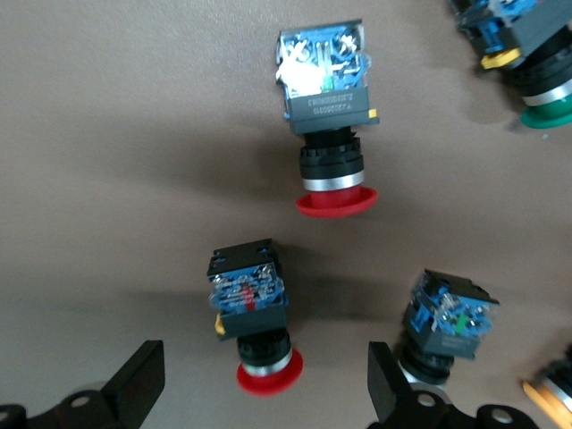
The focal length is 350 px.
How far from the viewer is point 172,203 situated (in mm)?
178

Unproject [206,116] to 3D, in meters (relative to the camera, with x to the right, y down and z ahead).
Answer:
(-0.039, -0.049, 0.165)

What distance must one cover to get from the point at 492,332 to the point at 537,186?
0.102m

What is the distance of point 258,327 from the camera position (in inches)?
6.94

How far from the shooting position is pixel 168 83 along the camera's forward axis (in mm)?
158

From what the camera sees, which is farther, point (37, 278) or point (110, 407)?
point (37, 278)

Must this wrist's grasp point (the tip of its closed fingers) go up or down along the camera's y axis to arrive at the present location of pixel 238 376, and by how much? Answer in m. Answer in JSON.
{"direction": "down", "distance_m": 0.026}

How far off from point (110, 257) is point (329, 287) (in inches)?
4.86

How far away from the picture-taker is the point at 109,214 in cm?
17.6

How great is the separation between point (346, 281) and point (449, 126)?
0.102 metres

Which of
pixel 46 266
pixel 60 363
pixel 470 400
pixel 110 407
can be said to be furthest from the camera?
pixel 470 400

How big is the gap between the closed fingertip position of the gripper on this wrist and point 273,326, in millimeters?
15

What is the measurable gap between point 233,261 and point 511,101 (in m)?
0.166

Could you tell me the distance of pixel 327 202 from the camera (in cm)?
15.6

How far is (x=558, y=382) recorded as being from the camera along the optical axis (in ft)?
0.775

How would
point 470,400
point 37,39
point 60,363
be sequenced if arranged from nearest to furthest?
1. point 37,39
2. point 60,363
3. point 470,400

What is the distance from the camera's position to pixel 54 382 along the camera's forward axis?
208mm

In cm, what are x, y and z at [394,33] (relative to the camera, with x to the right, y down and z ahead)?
(5.0, -8.7, 16.2)

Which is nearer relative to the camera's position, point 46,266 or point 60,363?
point 46,266

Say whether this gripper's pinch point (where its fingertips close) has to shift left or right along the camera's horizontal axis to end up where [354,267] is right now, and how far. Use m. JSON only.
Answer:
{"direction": "right", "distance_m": 0.049}

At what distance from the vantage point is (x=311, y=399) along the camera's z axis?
235 millimetres

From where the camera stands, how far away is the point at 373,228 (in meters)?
0.196

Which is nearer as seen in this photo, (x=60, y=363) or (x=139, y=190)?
(x=139, y=190)

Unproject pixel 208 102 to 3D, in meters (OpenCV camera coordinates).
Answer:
(-0.038, -0.055, 0.163)

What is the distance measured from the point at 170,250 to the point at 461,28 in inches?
7.19

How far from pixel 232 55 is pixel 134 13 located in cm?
4.4

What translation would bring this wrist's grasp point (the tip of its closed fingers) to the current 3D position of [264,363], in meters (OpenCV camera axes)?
(-0.003, 0.015, 0.019)
